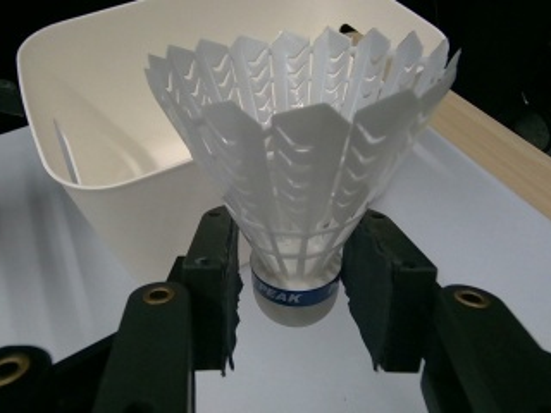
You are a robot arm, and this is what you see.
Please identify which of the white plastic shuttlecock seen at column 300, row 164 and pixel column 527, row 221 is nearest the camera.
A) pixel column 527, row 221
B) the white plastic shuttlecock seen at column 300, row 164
B
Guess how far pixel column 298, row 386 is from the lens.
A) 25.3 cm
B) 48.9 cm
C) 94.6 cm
A
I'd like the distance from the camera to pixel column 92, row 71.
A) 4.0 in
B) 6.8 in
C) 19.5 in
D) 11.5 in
D
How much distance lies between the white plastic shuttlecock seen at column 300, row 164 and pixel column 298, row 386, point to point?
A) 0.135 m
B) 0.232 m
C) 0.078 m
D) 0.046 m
B
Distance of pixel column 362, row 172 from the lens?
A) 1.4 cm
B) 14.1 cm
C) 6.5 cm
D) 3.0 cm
C
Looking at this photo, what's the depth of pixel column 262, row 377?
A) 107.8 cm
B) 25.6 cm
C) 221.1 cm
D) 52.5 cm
B
